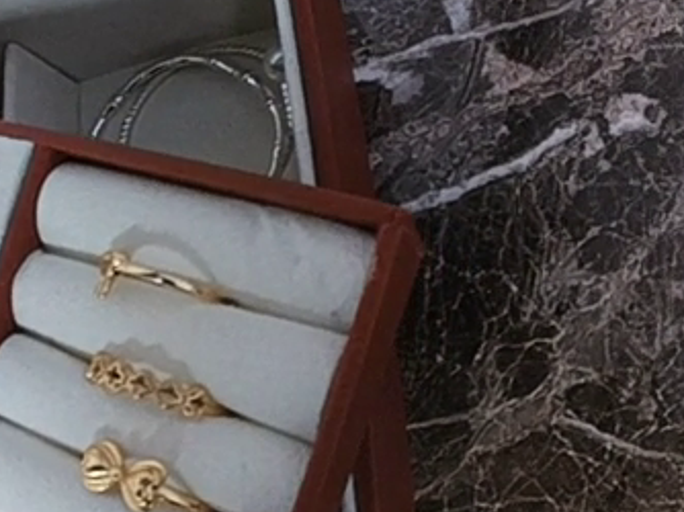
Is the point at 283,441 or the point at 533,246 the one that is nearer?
the point at 283,441

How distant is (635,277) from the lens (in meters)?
0.170

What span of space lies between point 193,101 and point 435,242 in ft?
0.257

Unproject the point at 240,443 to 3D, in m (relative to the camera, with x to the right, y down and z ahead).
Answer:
(-0.014, 0.026, 0.093)

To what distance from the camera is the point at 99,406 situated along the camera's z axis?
0.098m

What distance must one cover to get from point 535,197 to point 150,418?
119mm

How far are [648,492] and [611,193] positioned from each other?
76mm

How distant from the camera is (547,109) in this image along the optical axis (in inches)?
7.15

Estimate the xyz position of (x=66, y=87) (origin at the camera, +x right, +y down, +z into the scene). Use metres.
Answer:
(-0.082, -0.052, 0.197)

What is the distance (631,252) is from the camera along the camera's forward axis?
171mm

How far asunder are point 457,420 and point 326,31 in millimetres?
98

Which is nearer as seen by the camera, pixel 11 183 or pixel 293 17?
pixel 11 183

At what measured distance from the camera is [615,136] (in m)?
0.177

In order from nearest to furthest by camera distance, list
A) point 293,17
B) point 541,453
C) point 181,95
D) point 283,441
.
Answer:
point 283,441, point 293,17, point 541,453, point 181,95

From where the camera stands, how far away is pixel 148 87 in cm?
19.8

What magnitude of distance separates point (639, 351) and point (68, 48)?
6.89 inches

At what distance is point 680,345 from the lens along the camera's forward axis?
16.4 cm

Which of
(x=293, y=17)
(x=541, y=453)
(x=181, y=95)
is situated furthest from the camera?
(x=181, y=95)

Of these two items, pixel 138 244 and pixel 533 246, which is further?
pixel 533 246

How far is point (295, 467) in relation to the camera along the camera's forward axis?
0.091 meters

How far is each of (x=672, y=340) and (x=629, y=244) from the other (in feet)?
0.087

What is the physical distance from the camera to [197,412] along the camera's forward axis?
0.095 m

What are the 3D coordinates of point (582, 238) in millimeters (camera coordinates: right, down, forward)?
(62, -5, 174)
